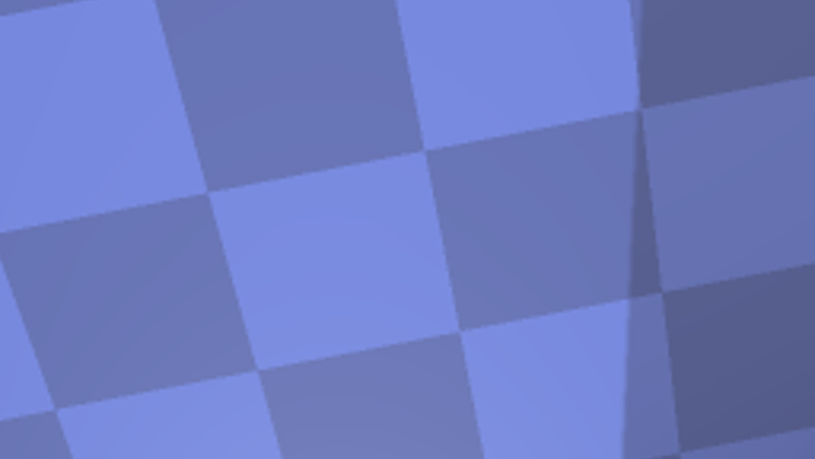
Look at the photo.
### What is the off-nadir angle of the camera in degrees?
30

